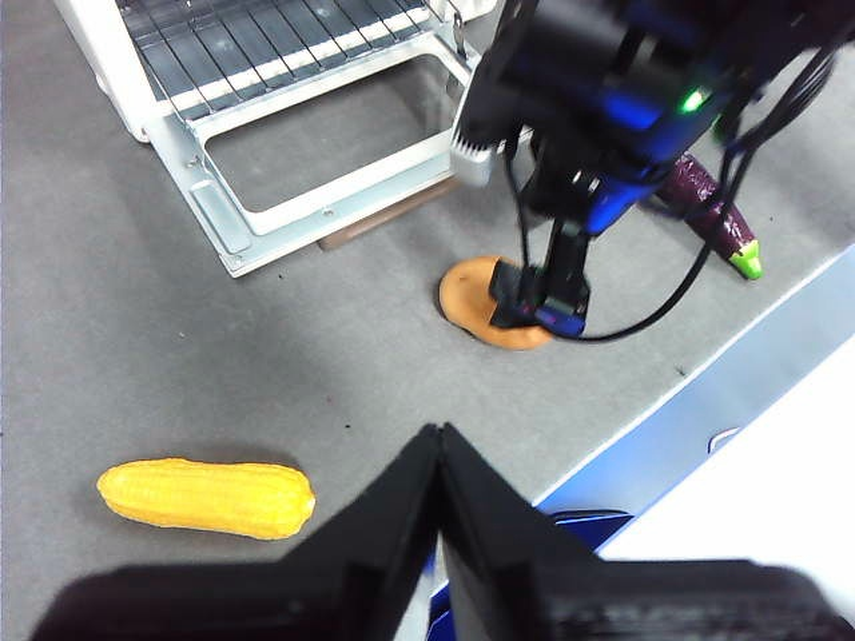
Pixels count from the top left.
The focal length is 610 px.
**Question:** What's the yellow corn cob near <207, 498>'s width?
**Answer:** 4.2 centimeters.

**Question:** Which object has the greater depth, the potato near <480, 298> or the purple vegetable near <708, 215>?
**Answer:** The purple vegetable.

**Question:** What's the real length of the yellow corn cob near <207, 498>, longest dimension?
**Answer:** 13.6 centimeters.

